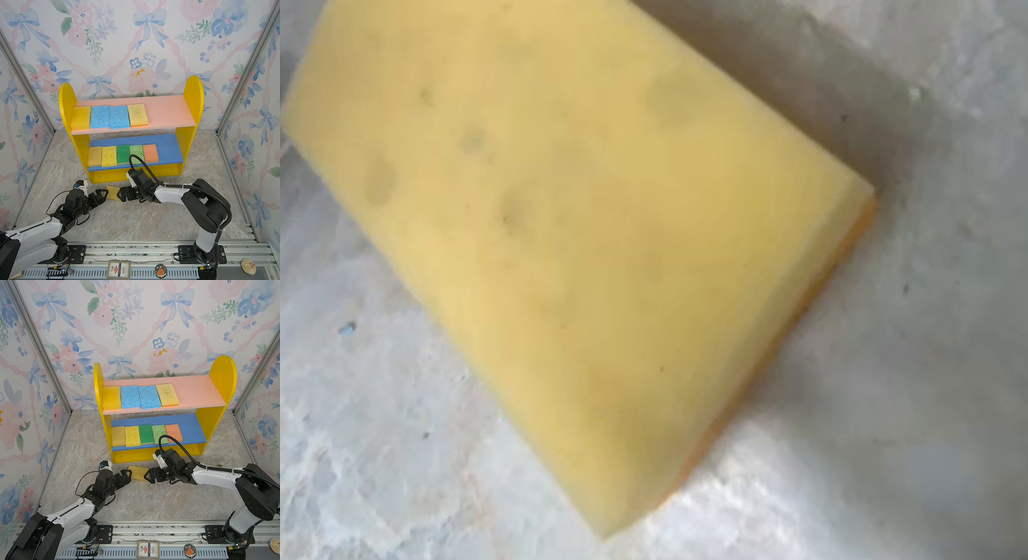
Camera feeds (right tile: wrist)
Confirm or deny: the sponge near (563, 181) is wider than 4 cm. Return a boolean. true
